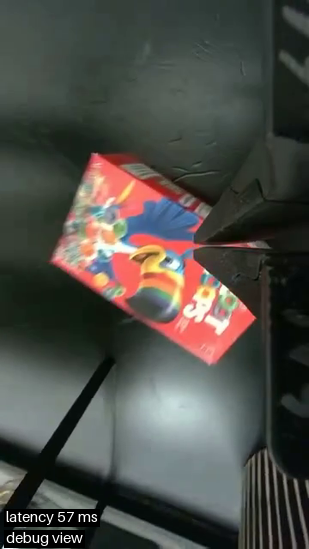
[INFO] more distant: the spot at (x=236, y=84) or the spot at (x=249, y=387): The spot at (x=249, y=387).
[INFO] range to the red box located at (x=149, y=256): 15.3 cm.
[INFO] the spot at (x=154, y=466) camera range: 28.9 cm.
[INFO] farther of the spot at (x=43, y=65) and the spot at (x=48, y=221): The spot at (x=48, y=221).
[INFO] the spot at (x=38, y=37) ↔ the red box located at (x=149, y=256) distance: 14.8 cm.
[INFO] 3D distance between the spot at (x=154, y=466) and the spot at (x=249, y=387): 15.3 cm.
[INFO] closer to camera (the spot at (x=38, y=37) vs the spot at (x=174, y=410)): The spot at (x=38, y=37).
